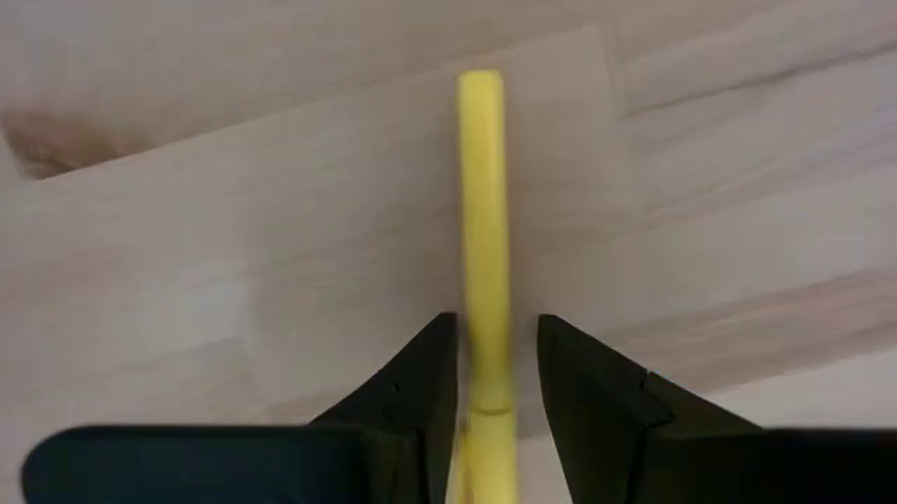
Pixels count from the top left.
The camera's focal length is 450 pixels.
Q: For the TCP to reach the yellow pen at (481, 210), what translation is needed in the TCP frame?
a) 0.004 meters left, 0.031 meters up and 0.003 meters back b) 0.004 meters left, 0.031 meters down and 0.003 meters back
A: a
